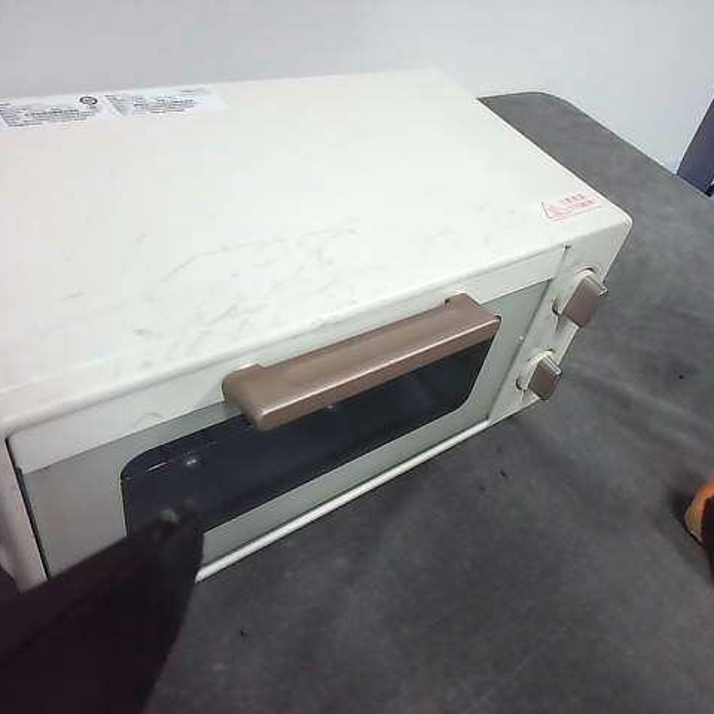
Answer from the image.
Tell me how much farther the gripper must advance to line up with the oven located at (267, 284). I'd say 18.4 cm.
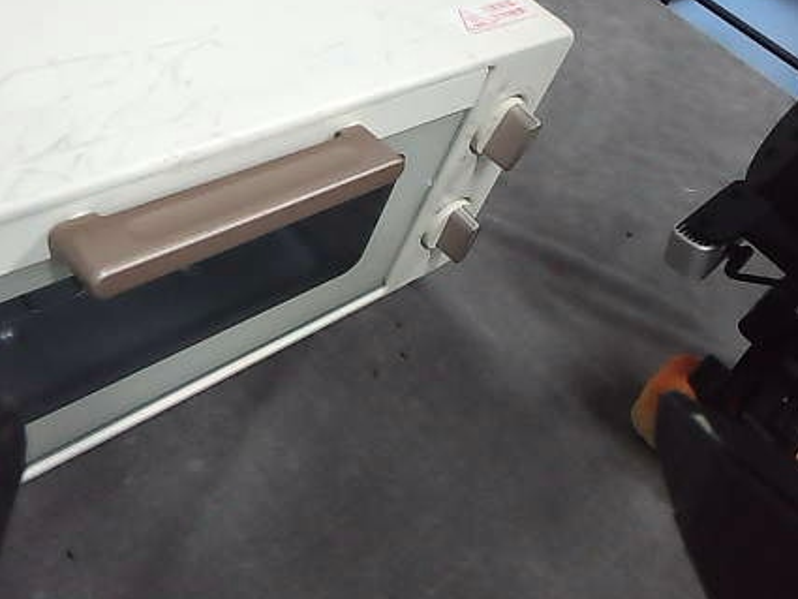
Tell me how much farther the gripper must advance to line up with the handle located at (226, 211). I'd say 16.7 cm.
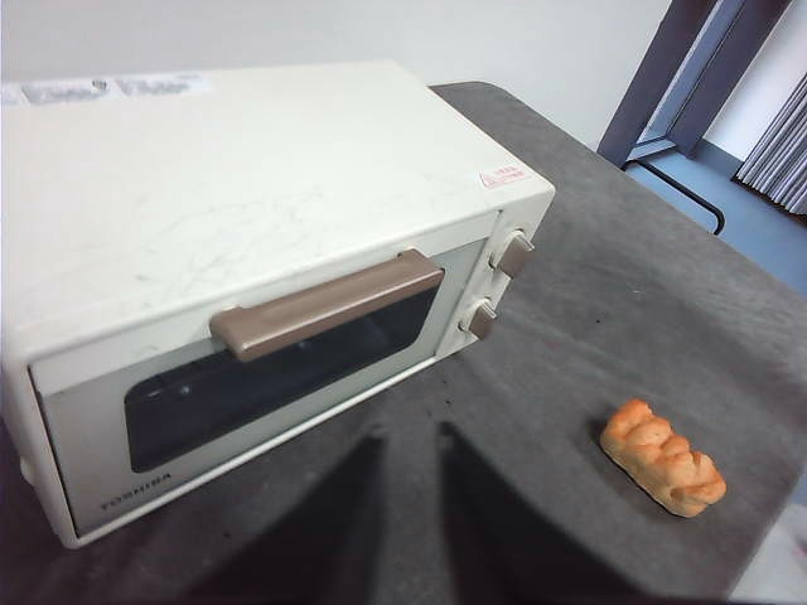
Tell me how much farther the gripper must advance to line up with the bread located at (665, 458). I'd say 30.7 cm.
